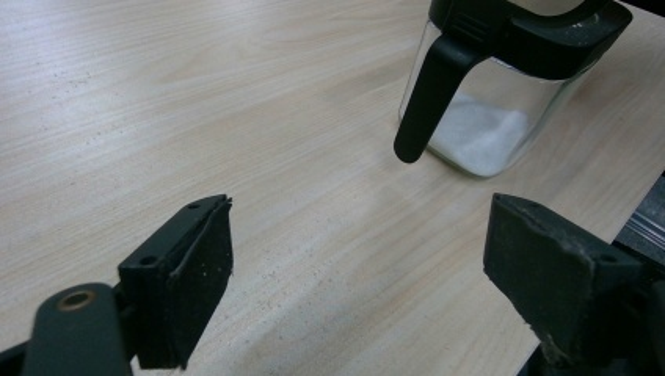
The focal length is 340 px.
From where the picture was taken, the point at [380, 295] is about 14.5 centimeters away.
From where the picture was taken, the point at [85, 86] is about 20.7 centimeters away.
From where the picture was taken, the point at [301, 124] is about 20.9 centimeters away.
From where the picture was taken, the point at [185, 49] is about 24.6 centimeters away.
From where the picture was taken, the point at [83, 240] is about 14.5 centimeters away.
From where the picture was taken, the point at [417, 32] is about 30.7 centimeters away.
